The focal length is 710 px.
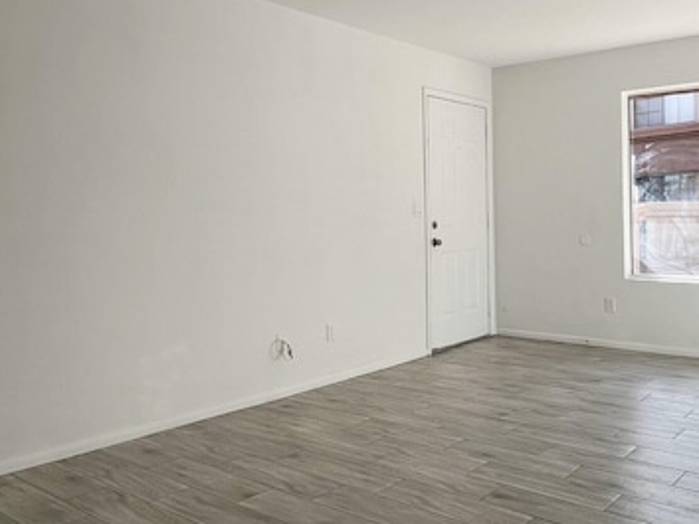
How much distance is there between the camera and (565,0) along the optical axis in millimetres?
4490

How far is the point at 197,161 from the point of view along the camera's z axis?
421 cm

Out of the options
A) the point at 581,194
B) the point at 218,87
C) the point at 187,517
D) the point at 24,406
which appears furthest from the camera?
the point at 581,194

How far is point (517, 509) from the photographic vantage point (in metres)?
2.89

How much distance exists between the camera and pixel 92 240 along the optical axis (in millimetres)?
3743

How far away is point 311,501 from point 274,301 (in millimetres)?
1841

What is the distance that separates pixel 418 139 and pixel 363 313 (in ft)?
5.09

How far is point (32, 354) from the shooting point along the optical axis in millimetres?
3536

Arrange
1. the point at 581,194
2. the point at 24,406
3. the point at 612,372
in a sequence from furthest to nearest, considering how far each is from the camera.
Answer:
the point at 581,194
the point at 612,372
the point at 24,406

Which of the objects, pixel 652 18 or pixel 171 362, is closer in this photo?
pixel 171 362

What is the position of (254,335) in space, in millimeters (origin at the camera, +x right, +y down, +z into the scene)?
(-598, 457, 4590)

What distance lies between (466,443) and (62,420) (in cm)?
204

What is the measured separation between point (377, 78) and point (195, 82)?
67.5 inches

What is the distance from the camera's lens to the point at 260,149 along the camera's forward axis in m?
4.56

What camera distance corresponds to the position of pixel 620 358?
5646 mm

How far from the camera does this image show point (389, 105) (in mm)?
5521

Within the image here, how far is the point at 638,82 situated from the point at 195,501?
15.9 ft

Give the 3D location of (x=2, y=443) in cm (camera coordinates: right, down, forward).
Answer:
(-161, 84, 345)

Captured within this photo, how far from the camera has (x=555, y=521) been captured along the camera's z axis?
9.08 feet

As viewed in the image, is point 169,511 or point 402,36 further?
point 402,36

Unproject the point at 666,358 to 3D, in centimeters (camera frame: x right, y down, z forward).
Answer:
(254, 77, 564)

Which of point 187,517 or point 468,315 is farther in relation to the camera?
point 468,315

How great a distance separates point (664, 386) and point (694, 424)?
85 cm
